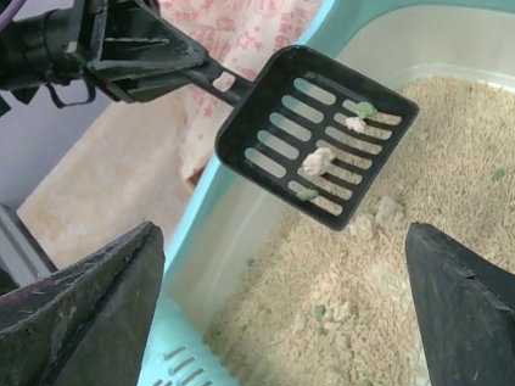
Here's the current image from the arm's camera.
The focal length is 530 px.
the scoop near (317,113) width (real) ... 10.3 cm
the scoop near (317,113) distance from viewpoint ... 36.4 cm
